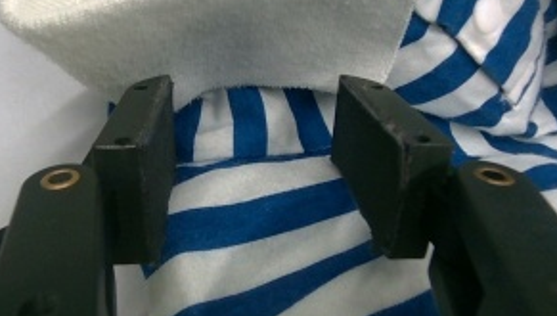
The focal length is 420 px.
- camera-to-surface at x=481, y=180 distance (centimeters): 6.9
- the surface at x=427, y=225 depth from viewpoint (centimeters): 7.6
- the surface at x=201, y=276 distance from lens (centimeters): 8.6
